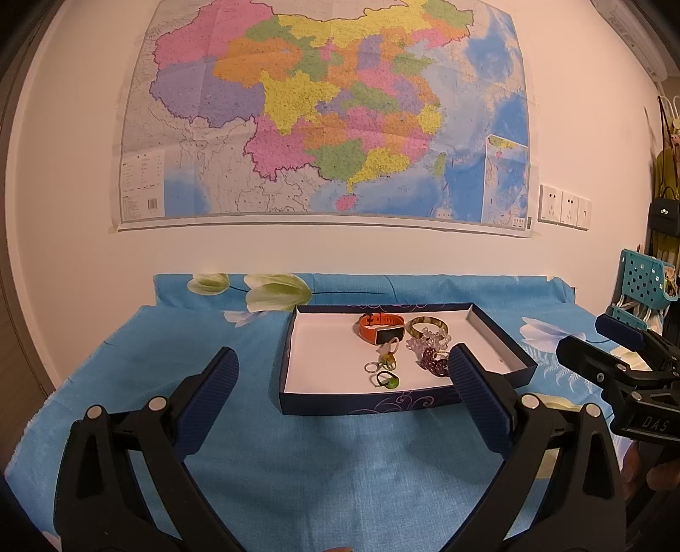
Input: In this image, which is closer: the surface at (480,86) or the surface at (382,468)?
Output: the surface at (382,468)
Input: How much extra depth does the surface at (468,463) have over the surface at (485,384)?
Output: roughly 8.8 cm
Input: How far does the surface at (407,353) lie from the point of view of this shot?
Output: roughly 32.5 cm
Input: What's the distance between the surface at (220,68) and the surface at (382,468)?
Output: roughly 62.9 cm
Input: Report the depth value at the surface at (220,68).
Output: roughly 33.8 cm
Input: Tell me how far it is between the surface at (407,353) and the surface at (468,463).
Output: roughly 17.6 cm
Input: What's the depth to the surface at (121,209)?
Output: roughly 40.2 cm
